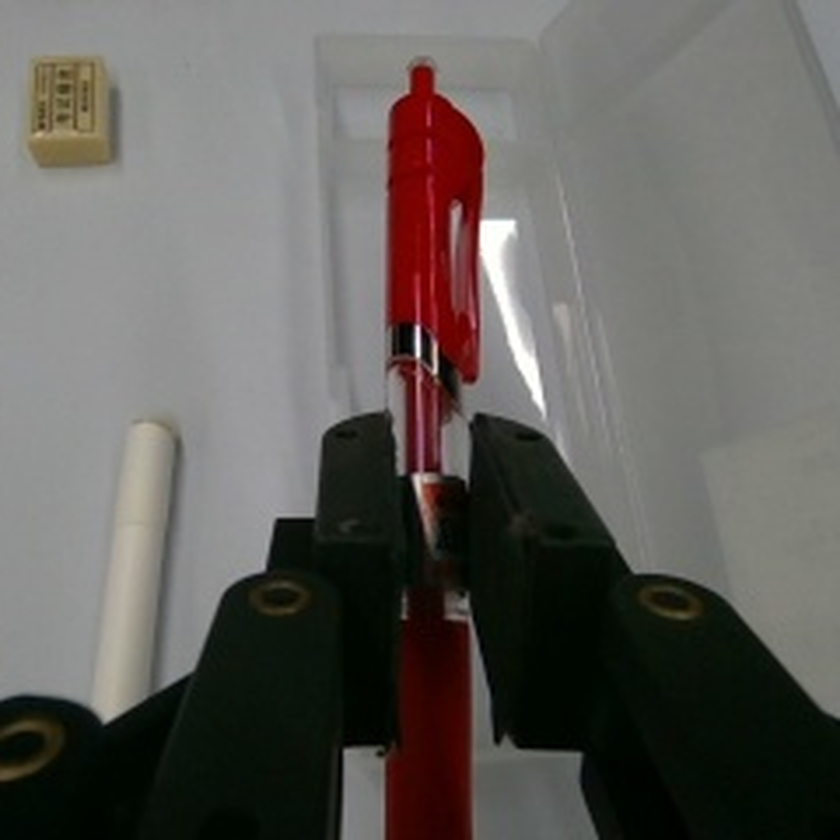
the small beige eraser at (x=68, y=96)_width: 2.2 centimetres.
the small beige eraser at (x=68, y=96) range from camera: 23.1 centimetres.
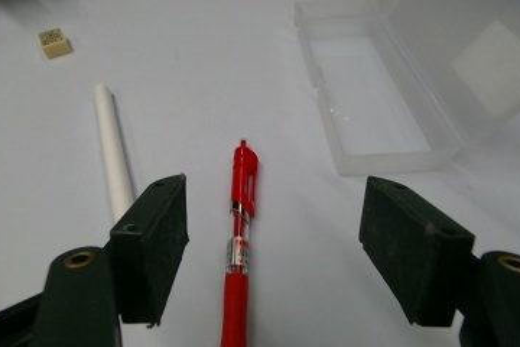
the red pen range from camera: 20.4 centimetres.
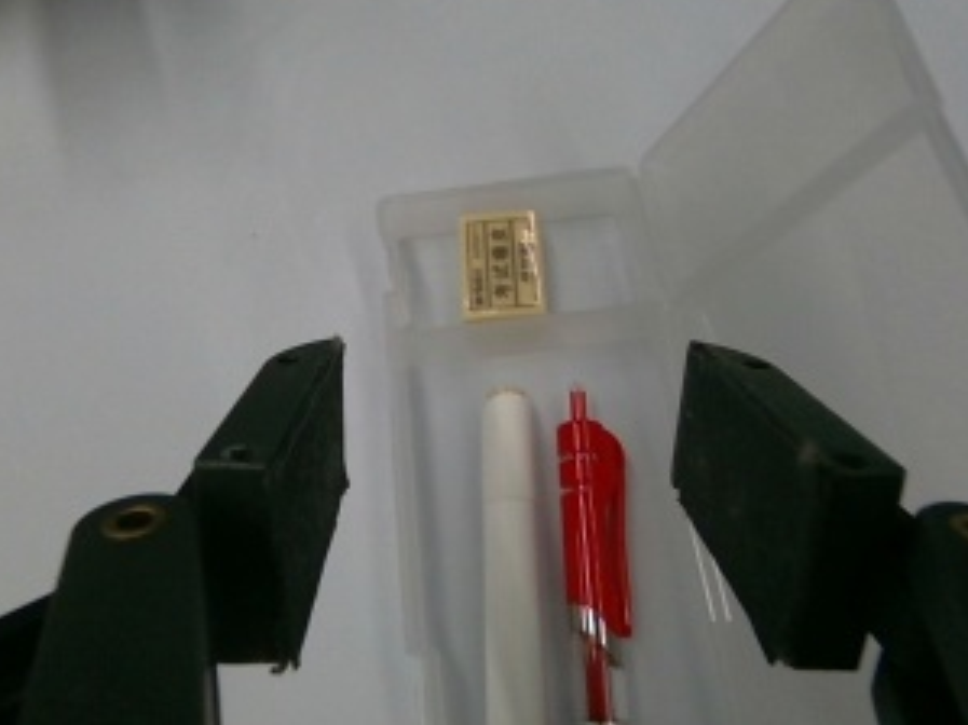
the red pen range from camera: 17.1 centimetres.
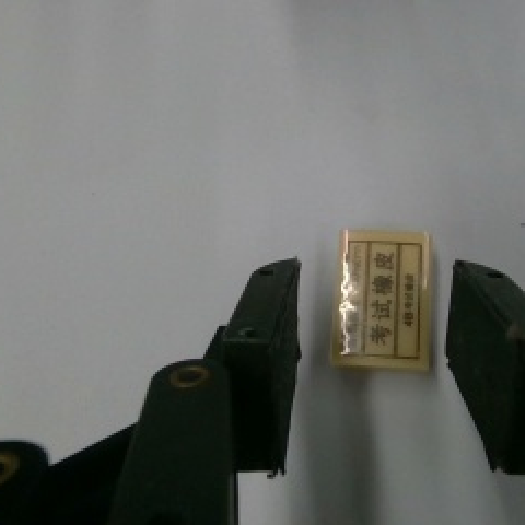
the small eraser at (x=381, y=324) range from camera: 11.0 centimetres.
